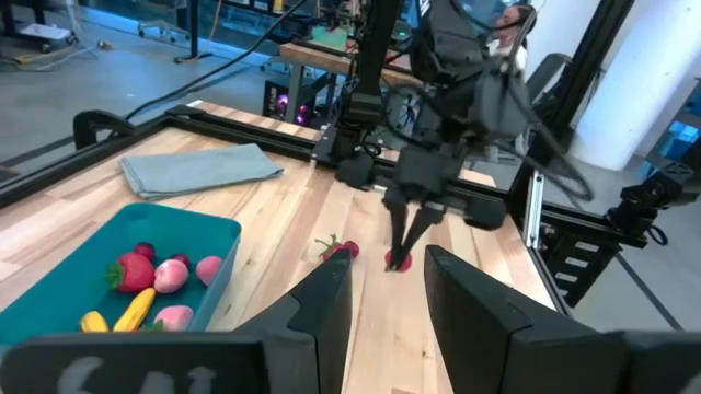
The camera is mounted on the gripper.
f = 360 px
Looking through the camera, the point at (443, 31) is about 15.4 in away.
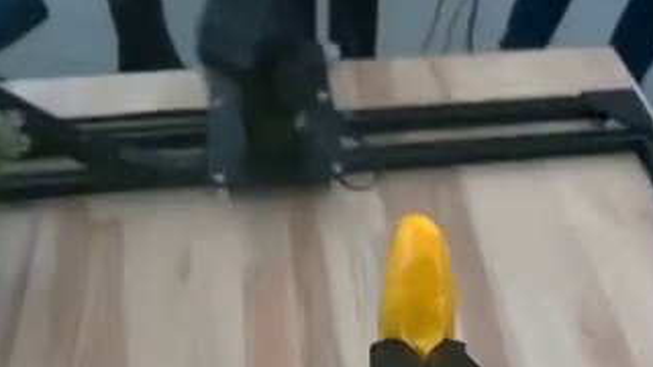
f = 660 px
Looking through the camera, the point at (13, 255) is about 22.7 in away.
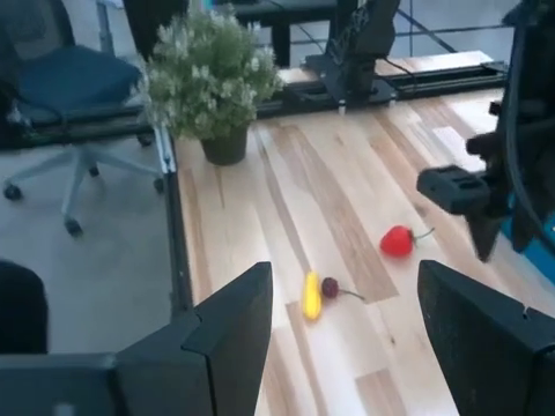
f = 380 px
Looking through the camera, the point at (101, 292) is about 57.3 in away.
